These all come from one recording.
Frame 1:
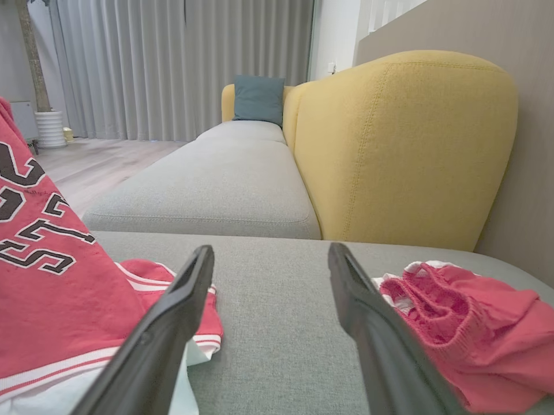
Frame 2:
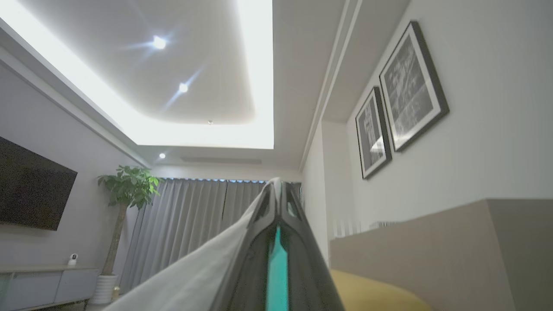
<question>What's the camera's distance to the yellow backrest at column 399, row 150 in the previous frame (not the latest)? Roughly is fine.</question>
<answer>Approximately 0.52 m</answer>
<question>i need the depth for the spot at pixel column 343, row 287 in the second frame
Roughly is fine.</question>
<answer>Approximately 0.66 m</answer>
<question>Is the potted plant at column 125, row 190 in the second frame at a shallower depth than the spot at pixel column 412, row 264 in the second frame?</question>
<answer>No</answer>
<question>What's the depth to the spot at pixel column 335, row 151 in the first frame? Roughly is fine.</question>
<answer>Approximately 0.63 m</answer>
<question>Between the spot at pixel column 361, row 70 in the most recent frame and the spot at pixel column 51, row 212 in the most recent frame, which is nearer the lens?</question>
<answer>The spot at pixel column 361, row 70 in the most recent frame</answer>
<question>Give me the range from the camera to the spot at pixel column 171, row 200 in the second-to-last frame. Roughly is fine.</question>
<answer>Approximately 0.65 m</answer>
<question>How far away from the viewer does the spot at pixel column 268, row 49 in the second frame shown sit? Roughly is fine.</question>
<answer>Approximately 1.94 m</answer>
